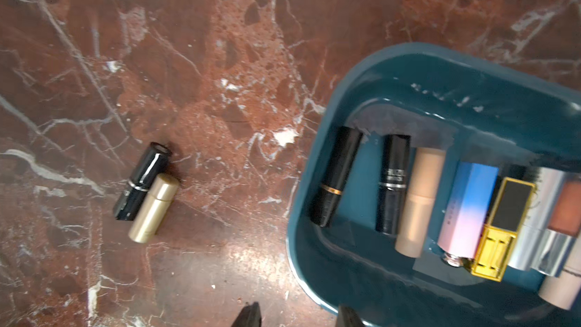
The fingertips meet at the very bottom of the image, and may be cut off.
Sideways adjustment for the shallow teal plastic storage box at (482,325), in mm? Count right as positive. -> 154
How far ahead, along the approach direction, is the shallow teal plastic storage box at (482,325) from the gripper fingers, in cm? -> 6.4
